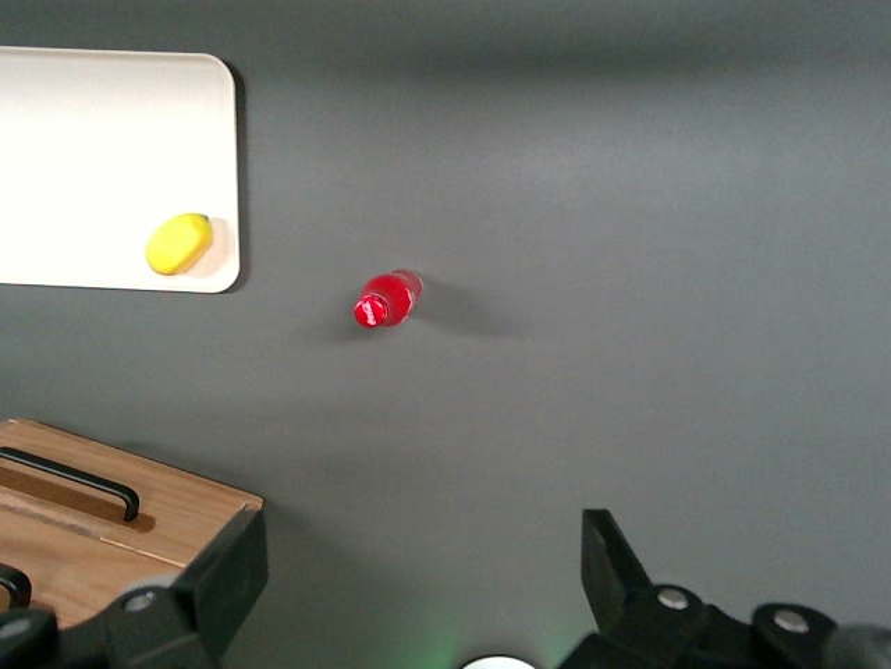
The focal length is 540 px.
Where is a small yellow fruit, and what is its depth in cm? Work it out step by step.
Pixel: (184, 237)
Edge pixels: (153, 268), (205, 216)
Size in the image = sqrt((205 - 153)^2 + (268 - 216)^2) = 74 px
Actual size: about 8.2 cm
Depth = focal length * actual size / size in the image = 540 * 8.2 / 74 = 59.8 cm
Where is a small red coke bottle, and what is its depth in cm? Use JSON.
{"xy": [391, 293], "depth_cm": 49.4}
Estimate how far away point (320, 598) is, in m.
0.717
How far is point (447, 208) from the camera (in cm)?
62.0
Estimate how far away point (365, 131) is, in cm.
60.8
